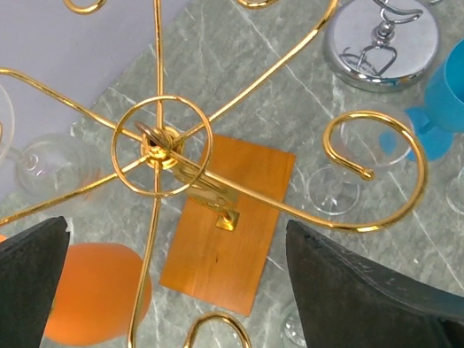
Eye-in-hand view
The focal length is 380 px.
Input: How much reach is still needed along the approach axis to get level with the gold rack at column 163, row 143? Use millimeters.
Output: The gold rack at column 163, row 143: 59 millimeters.
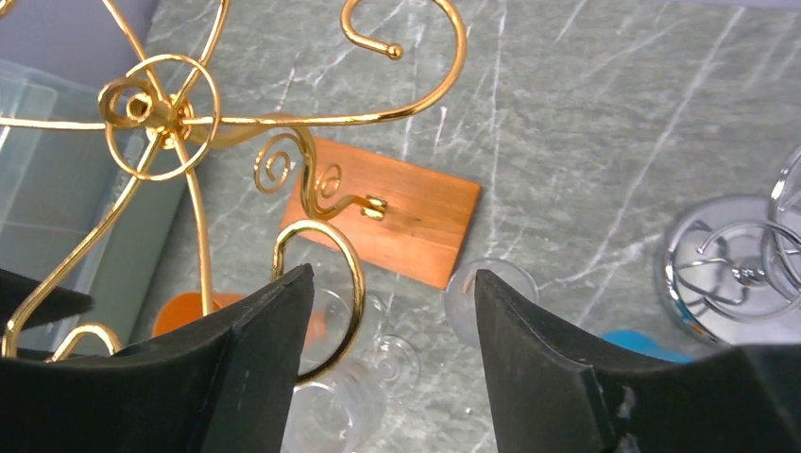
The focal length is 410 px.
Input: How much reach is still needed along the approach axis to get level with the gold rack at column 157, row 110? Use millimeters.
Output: The gold rack at column 157, row 110: 72 millimeters.
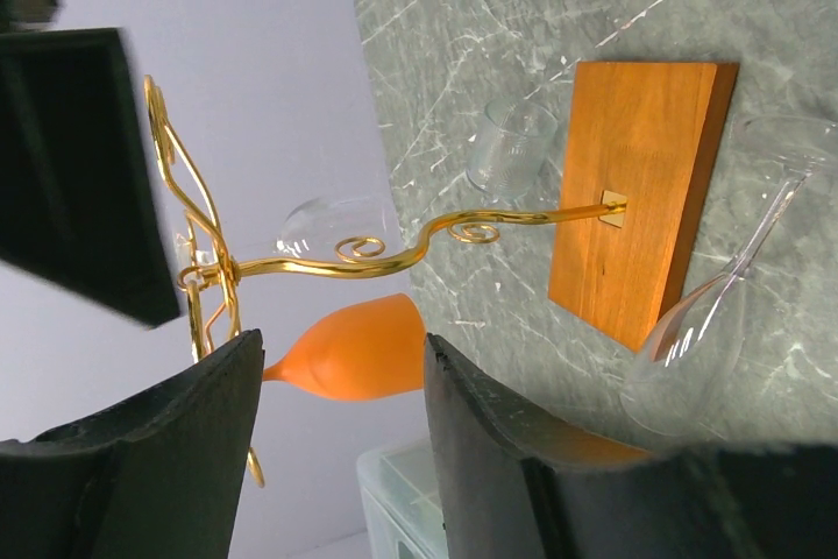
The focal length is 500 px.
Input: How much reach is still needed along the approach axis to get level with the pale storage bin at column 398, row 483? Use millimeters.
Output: The pale storage bin at column 398, row 483: 66 millimeters.
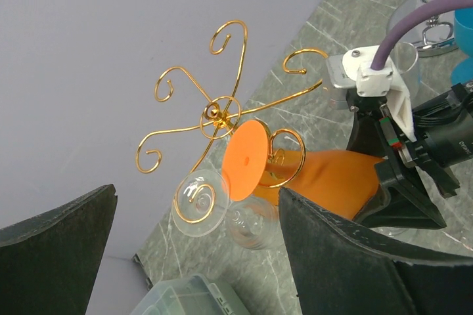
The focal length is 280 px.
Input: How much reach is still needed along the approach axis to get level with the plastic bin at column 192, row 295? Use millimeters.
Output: The plastic bin at column 192, row 295: 40 millimeters.
